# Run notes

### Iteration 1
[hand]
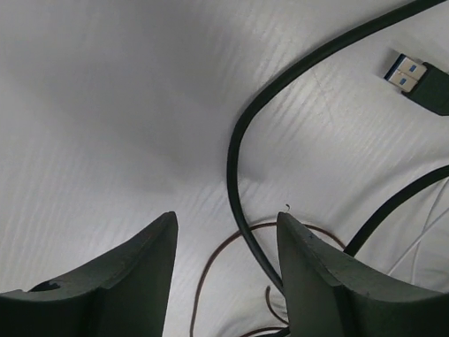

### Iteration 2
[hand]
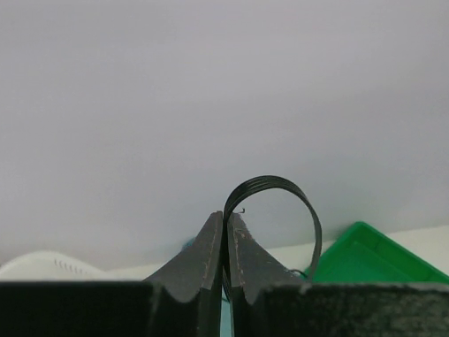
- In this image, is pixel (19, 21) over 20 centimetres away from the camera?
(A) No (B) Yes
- B
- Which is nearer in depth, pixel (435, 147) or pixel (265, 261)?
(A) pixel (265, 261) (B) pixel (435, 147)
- A
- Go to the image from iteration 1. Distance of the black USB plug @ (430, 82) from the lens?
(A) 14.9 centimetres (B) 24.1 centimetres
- A
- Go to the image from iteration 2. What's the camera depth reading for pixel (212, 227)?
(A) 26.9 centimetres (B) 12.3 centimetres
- B
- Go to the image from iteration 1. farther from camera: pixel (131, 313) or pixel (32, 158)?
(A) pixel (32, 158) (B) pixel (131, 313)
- A
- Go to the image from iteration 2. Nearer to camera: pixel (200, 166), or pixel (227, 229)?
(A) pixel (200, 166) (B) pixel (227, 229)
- B
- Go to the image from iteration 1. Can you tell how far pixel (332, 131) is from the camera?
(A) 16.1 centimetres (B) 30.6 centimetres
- A
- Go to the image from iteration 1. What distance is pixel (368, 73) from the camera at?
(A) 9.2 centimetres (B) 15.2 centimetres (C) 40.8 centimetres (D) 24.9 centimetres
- B
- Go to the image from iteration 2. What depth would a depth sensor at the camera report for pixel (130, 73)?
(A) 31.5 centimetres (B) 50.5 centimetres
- B
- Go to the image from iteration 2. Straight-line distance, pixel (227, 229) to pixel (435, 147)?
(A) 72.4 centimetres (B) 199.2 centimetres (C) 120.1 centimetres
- A
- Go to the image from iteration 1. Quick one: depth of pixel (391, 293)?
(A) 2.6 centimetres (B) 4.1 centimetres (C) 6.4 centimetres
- C
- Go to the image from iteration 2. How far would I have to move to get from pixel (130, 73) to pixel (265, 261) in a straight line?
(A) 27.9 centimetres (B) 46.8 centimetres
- B
